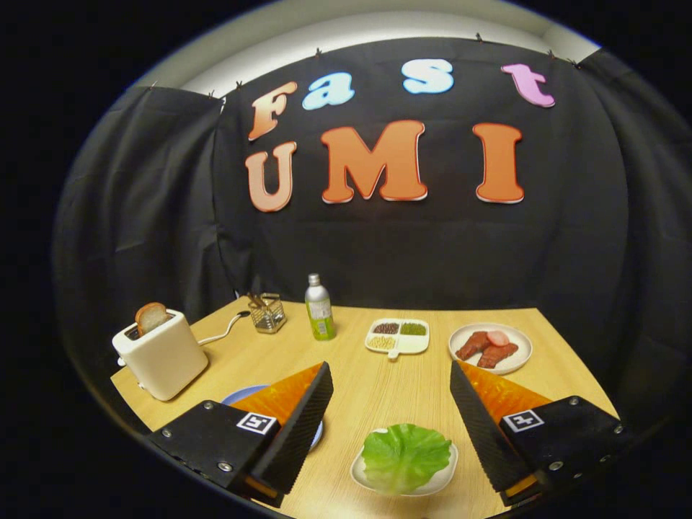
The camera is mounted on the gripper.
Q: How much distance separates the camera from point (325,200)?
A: 824 mm
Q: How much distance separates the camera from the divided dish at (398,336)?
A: 517 mm
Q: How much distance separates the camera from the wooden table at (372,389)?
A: 367 mm
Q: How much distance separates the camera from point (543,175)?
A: 501 mm
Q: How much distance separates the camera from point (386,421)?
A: 282 mm
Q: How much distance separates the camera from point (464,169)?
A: 607 mm
